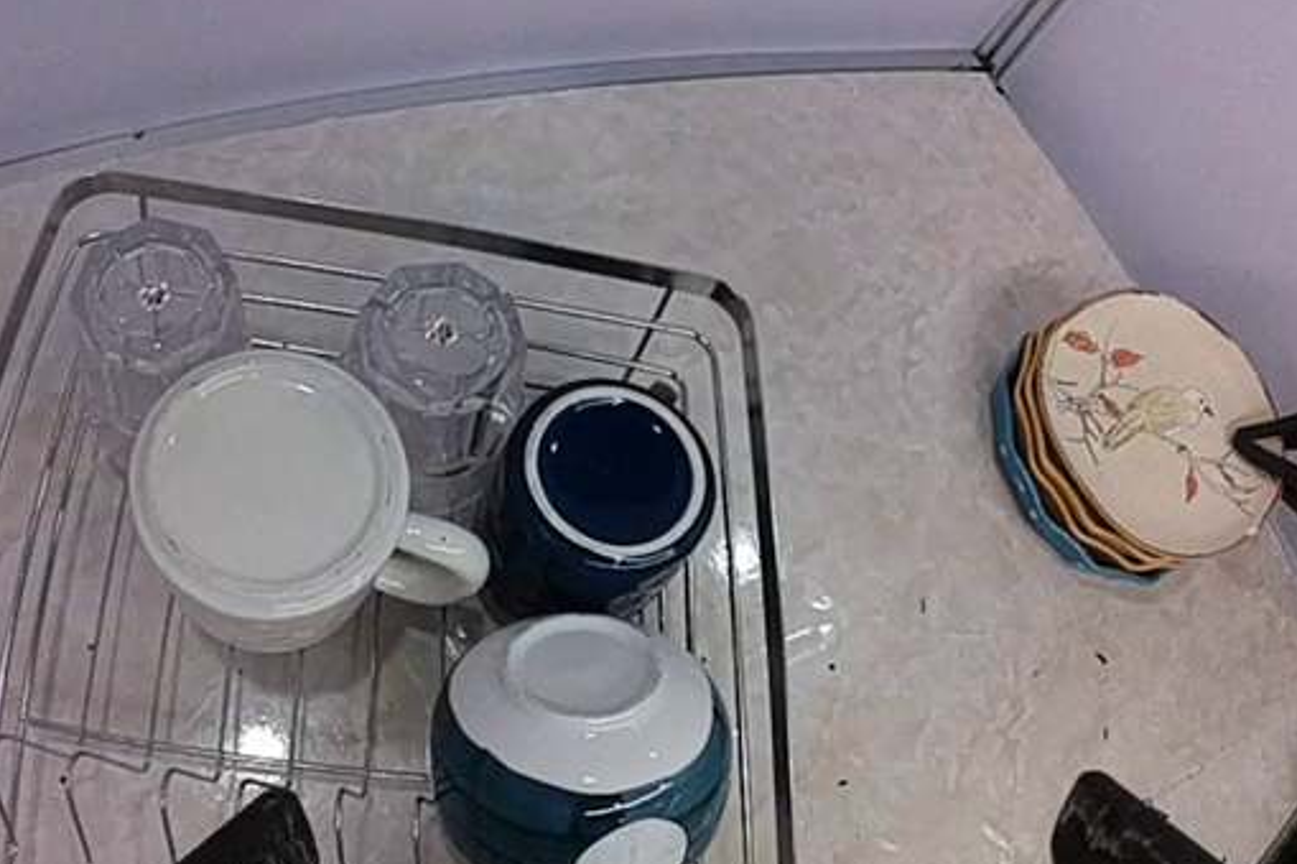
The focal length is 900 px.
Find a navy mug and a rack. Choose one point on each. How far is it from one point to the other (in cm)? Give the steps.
Navy mug: at (605, 505), depth ≈ 32.7 cm
Rack: at (85, 735), depth ≈ 30.9 cm
Difference in the image plane ≈ 24.9 cm
Depth difference = 32.7 − 30.9 = 1.8 cm
Straight-line distance = √(difference in the image plane² + depth difference²) = √(24.9² + 1.8²) = 25.0 cm
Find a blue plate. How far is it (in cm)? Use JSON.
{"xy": [1007, 449], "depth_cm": 55.3}
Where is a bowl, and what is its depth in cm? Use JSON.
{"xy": [582, 735], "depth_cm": 27.2}
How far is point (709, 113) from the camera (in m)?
0.624
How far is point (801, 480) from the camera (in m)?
0.502
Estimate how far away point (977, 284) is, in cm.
64.4
